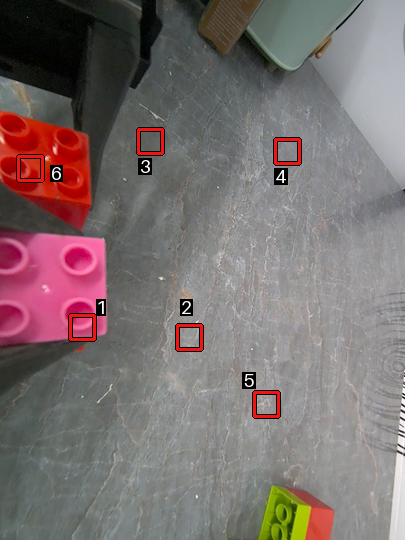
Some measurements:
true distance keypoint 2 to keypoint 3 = 8 in.
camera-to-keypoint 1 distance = 3 in.
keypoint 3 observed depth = 9 in.
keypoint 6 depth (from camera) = 3 in.
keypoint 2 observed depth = 8 in.
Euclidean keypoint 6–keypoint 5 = 11 in.
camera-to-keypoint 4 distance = 14 in.
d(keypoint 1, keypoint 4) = 14 in.
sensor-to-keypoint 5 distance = 10 in.
